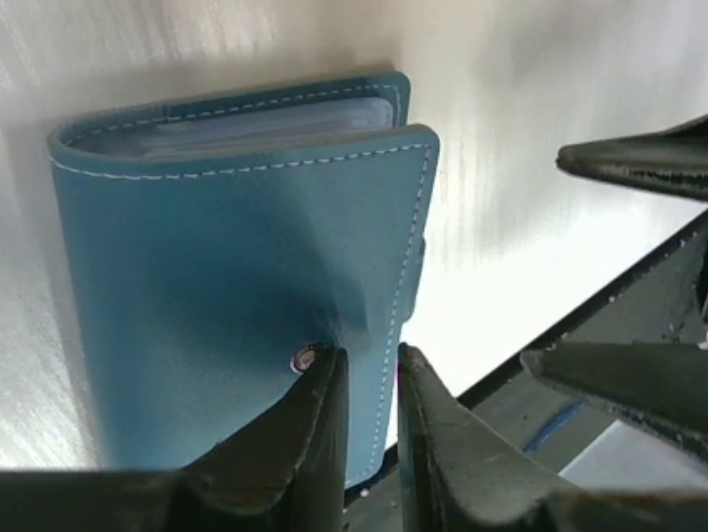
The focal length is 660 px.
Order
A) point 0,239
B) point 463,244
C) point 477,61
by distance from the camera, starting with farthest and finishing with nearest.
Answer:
point 463,244, point 477,61, point 0,239

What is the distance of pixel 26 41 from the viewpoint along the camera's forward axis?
0.105 m

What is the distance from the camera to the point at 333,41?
0.461ft

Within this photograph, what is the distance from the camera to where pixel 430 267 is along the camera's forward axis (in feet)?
0.668

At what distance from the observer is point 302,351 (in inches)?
5.61

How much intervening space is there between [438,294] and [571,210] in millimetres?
66

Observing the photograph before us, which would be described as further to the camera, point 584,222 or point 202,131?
point 584,222

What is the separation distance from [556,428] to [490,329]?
114mm

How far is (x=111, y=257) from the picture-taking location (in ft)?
0.375

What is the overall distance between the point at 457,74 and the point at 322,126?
4.7 cm

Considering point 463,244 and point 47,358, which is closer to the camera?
point 47,358

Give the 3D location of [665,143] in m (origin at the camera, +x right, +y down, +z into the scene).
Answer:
(0.075, -0.029, 0.156)

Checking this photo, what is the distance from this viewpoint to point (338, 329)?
0.144 metres

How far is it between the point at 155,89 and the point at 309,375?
0.060 metres

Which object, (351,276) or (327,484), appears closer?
(327,484)

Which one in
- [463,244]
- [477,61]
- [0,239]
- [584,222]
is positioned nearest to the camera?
[0,239]

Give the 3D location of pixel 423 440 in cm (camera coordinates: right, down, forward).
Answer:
(1.0, 2.4, 9.1)

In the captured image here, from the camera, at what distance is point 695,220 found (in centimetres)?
32.3

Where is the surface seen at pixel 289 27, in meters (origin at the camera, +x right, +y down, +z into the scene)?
(-0.013, -0.048, 0.132)

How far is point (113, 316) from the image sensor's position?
120 mm

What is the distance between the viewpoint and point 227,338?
0.131 meters

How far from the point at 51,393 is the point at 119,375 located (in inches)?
0.97
